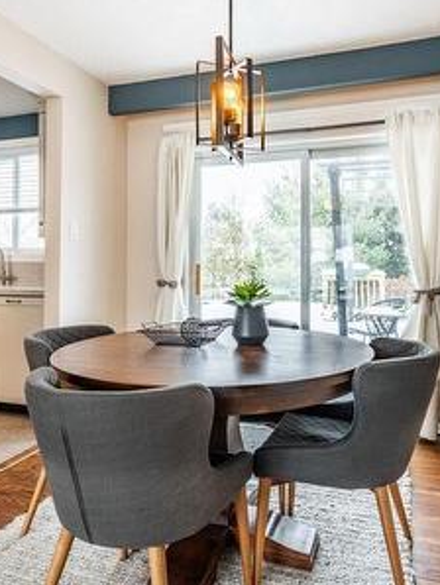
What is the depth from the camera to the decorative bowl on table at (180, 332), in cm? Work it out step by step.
Opposite edges: (140, 328), (230, 327)
Actual size parallel to the image plane ≈ 37.0 cm
Size in pixels = √((230 − 140)² + (328 − 327)²) = 90 px
Focal length ≈ 480 px
Depth = focal length × actual size ÷ size in pixels = 480 × 37.0 ÷ 90 = 197.3 cm
